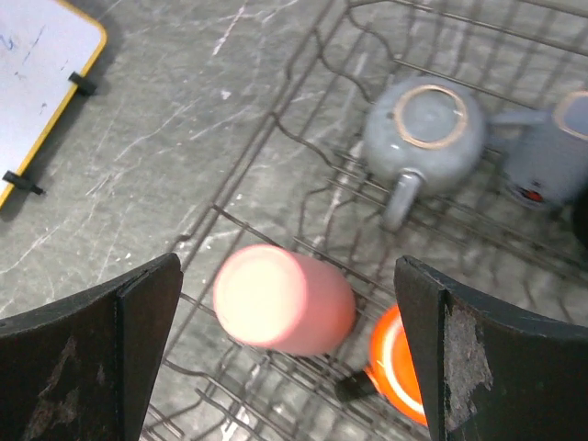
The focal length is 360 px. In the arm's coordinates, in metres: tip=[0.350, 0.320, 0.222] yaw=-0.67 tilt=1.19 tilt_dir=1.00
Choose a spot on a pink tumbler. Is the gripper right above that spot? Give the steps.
Pink tumbler: pixel (282, 300)
Where the gripper would land: (335, 289)
Offset right in the picture ≈ -0.024 m
Offset up in the picture ≈ -0.011 m
Picture right, in the arm's axes = (cos(yaw), sin(yaw)) = (cos(-0.67), sin(-0.67)) = (0.784, -0.621)
Picture up, in the arm's axes = (-sin(yaw), cos(yaw)) = (0.621, 0.784)
Move = offset right × picture right + offset up × picture up = -0.024 × (0.784, -0.621) + (-0.011) × (0.621, 0.784) = (-0.026, 0.006) m
Goal = tip + move = (0.350, 0.320) + (-0.026, 0.006) = (0.324, 0.326) m
Length of the move = √((-0.026)² + 0.006²) = 0.027 m
Lined up (within 0.02 m)? 0.027 ≥ 0.02, so no
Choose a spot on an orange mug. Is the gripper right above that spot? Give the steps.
Orange mug: pixel (389, 376)
Where the gripper would land: (335, 289)
Offset right in the picture ≈ 0.035 m
Offset up in the picture ≈ -0.057 m
Picture right, in the arm's axes = (cos(yaw), sin(yaw)) = (cos(-0.67), sin(-0.67)) = (0.784, -0.621)
Picture up, in the arm's axes = (-sin(yaw), cos(yaw)) = (0.621, 0.784)
Move = offset right × picture right + offset up × picture up = 0.035 × (0.784, -0.621) + (-0.057) × (0.621, 0.784) = (-0.008, -0.066) m
Goal = tip + move = (0.350, 0.320) + (-0.008, -0.066) = (0.342, 0.254) m
Length of the move = √((-0.008)² + (-0.066)²) = 0.066 m
Lined up (within 0.02 m)? 0.066 ≥ 0.02, so no
